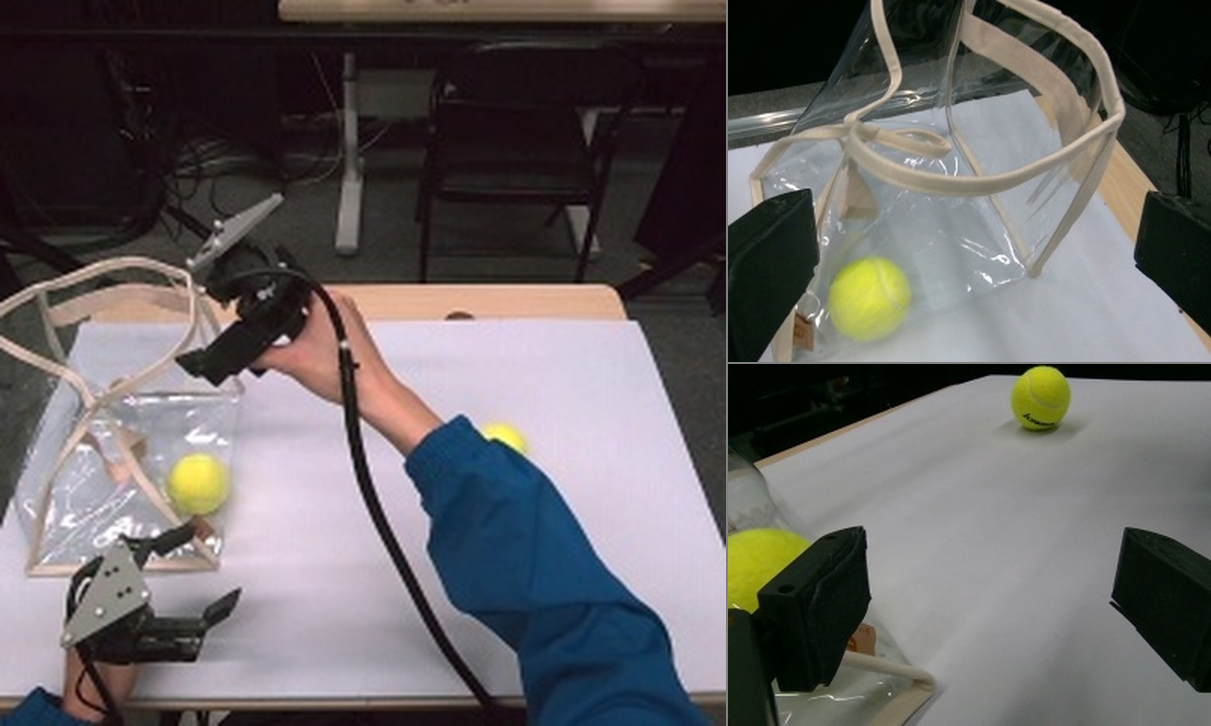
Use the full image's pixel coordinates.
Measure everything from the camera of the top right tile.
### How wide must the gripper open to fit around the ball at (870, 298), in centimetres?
About 6.9 cm

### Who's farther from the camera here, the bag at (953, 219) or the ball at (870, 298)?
The bag

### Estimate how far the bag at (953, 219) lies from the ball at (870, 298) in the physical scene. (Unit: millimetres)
About 138 mm

